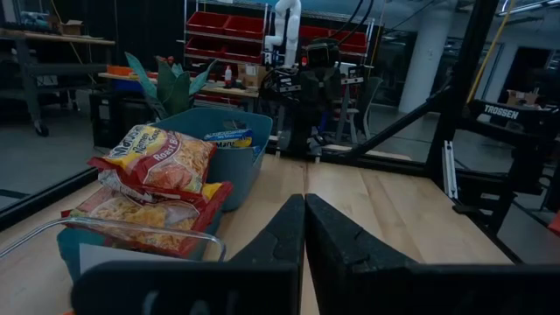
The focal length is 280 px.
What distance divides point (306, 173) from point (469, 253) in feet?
1.128

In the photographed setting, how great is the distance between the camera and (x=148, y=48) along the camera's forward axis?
3373 mm

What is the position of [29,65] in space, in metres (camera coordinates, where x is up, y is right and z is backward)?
(0.848, -2.252, -2.499)

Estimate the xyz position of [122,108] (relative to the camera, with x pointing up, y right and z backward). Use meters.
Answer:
(0.449, -1.375, -2.419)

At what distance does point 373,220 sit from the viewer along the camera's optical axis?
0.506 meters

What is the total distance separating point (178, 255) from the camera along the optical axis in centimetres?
25.2

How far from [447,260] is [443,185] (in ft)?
0.812

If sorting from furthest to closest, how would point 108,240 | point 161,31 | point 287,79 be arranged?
point 161,31, point 287,79, point 108,240

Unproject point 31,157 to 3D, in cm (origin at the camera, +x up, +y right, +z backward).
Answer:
(1.9, -199.6, -223.6)

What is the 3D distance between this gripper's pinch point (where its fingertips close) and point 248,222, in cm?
36.5

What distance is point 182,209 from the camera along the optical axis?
0.286 metres

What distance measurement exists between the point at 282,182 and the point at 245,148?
0.199 metres

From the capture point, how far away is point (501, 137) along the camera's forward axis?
2.078 ft

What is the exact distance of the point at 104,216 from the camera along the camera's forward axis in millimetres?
278

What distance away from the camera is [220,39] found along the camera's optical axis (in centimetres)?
307.6

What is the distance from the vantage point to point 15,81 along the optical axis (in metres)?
2.707

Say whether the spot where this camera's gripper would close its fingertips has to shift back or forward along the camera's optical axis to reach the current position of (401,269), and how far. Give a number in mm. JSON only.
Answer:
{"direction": "back", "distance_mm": 70}

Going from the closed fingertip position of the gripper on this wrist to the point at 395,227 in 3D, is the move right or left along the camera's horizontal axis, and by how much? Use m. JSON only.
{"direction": "right", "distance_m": 0.188}

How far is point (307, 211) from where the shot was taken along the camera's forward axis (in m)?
0.089

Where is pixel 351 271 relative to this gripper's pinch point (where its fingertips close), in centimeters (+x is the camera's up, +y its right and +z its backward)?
(-0.3, 0.4, 5.3)

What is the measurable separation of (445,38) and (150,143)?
461.1cm

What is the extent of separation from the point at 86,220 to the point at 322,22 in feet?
12.153

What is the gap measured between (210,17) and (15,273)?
11.005 ft

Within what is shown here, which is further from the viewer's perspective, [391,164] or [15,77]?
[15,77]

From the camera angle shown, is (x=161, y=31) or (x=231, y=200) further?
(x=161, y=31)

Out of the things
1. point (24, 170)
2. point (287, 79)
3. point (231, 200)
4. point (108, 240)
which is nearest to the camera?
point (108, 240)

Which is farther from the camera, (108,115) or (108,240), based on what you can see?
(108,115)
